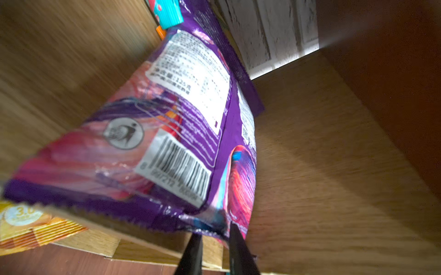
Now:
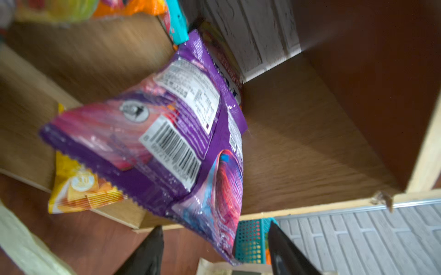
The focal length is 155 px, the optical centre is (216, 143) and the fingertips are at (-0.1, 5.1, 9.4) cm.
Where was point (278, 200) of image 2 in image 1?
[296, 258]
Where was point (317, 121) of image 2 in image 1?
[347, 145]
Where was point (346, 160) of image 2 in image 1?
[398, 214]
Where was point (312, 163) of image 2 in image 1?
[344, 208]
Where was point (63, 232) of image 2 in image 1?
out of view
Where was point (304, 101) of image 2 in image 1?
[326, 114]
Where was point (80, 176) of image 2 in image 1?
[21, 206]
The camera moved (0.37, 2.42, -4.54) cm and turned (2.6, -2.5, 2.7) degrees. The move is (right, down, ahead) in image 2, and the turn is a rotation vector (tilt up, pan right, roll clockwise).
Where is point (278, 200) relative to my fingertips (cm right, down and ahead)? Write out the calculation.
In image 1: (296, 258)
Lens distortion: small
Corrected for the turn = (296, 258) rotated by (-2.6, 2.5, -2.7) degrees = (314, 268)
Disparity in y = 268 − 200 = 68 px
Pixels from centre = 268 − 143 = 125 px
Depth = (focal length × move down − pixels from centre × move ahead) ÷ disparity = (155 × 2.42 − 125 × (-4.54)) ÷ 68 = (375.1 − (-567.5)) ÷ 68 = 942.6 ÷ 68 = 13.9 cm
Right of the camera ≈ 5.6 cm
Down from the camera ≈ 4.8 cm
Offset = (right, down, depth) − fingertips = (5.6, 4.8, 13.9) − (-0.1, 5.1, 9.4) = (5.7, -0.3, 4.5) cm
Between the fingers? no
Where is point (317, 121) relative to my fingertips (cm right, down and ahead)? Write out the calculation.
In image 1: (347, 145)
Lens distortion: small
Corrected for the turn = (347, 145) rotated by (-2.6, 2.5, -2.7) degrees = (359, 146)
Disparity in x = 359 − 317 = 42 px
Pixels from centre = 359 − 216 = 143 px
Depth = (focal length × move right − pixels from centre × move ahead) ÷ disparity = (155 × 0.37 − 143 × (-4.54)) ÷ 42 = (57.35 − (-649.22)) ÷ 42 = 706.57 ÷ 42 = 16.8 cm
Right of the camera ≈ 10.9 cm
Down from the camera ≈ -2.2 cm
Offset = (right, down, depth) − fingertips = (10.9, -2.2, 16.8) − (-0.1, 5.1, 9.4) = (11.0, -7.3, 7.4) cm
Between the fingers? no
